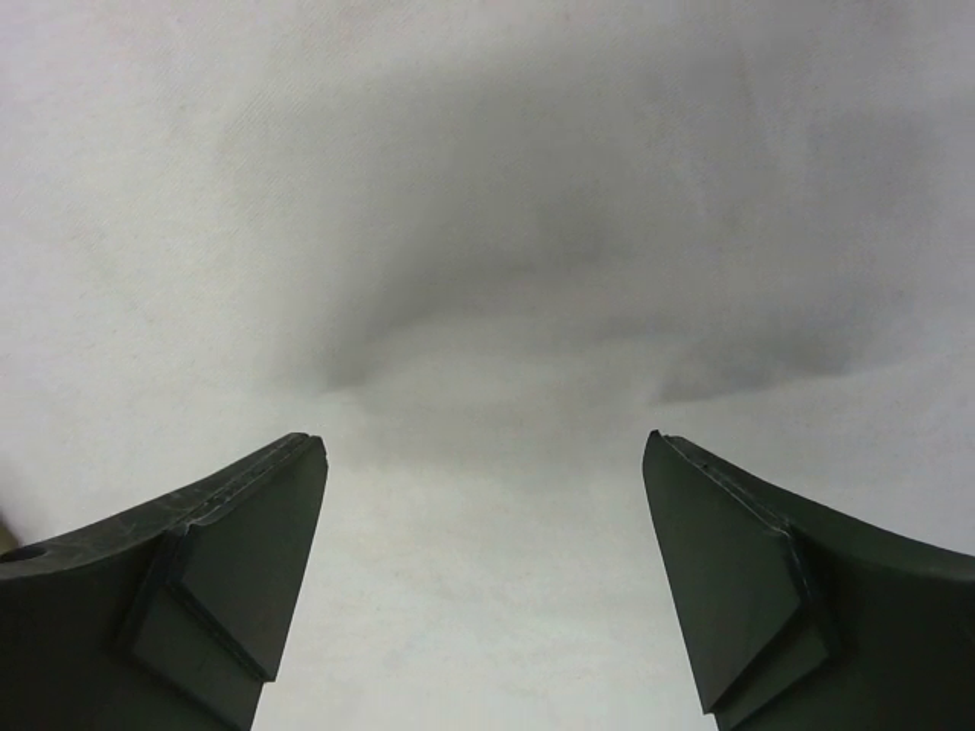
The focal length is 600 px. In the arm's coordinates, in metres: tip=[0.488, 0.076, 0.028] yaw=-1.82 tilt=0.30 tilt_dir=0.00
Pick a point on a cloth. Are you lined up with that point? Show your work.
Cloth: pixel (479, 242)
Going straight down, the gripper lands at: (478, 397)
Gap right in the image ≈ 0.000 m
Gap up in the image ≈ 0.044 m
Image right, in the arm's axes = (cos(yaw), sin(yaw)) = (cos(-1.82), sin(-1.82)) = (-0.247, -0.969)
Image up, in the arm's axes = (-sin(yaw), cos(yaw)) = (0.969, -0.247)
Move = gap right × image right + gap up × image up = 0.000 × (-0.247, -0.969) + 0.044 × (0.969, -0.247) = (0.043, -0.011) m
Goal = tip + move = (0.488, 0.076) + (0.043, -0.011) = (0.531, 0.065) m
Distance to move = √(0.043² + (-0.011)²) = 0.044 m
Lined up (within 0.02 m)? 0.044 ≥ 0.02, so no
